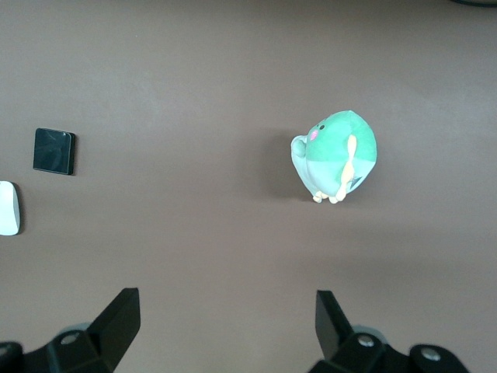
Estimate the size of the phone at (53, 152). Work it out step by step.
Actual span ≈ 8.6 cm
Opposite edges: (52, 172), (56, 129)
Span in pixels = √((56 − 52)² + (172 − 129)²) = 43 px
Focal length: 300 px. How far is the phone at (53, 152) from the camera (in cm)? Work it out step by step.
Distance from the camera = focal length × actual span ÷ span in pixels = 300 × 8.6 ÷ 43 = 60.0 cm
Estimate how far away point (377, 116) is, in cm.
58.4
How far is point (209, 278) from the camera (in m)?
0.633
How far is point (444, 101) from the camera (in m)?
0.577
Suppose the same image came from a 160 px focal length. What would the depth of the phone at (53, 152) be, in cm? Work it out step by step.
Distance from the camera = focal length × actual span ÷ span in pixels = 160 × 8.6 ÷ 43 = 32.0 cm
